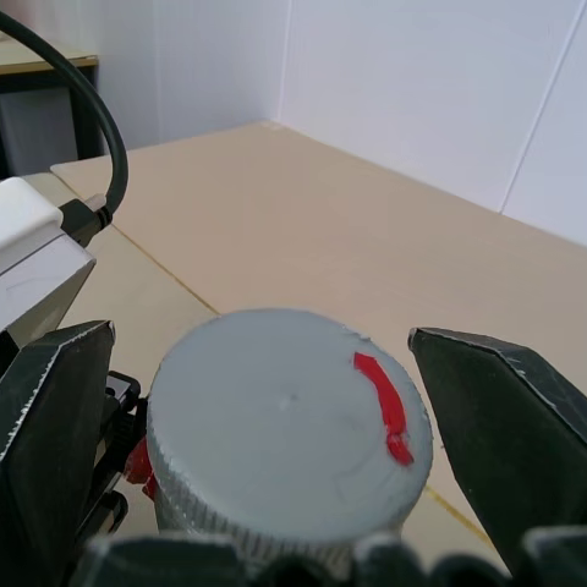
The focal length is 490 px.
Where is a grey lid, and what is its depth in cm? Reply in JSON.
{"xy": [268, 431], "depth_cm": 6.4}
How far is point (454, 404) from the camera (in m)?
0.082
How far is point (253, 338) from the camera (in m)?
0.074
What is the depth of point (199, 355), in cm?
7.2
